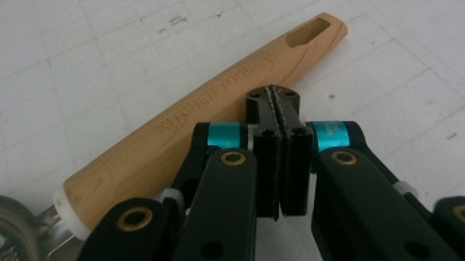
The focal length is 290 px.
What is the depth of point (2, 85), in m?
0.133
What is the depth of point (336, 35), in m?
0.122
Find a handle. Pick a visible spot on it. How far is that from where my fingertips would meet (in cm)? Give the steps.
Where the fingertips would meet: pixel (262, 117), depth: about 11.2 cm
Handle: pixel (224, 97), depth: about 9.1 cm
Ahead = object depth - fingertip depth = 9.1 - 11.2 = -2.1 cm
Right of the fingertips: about -1.4 cm
Down from the fingertips: about -0.7 cm
Distance = sqrt(ahead^2 + right^2 + down^2) = sqrt((-2.1)^2 + (-1.4)^2 + (-0.7)^2) = 2.6 cm
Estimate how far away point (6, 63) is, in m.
0.140
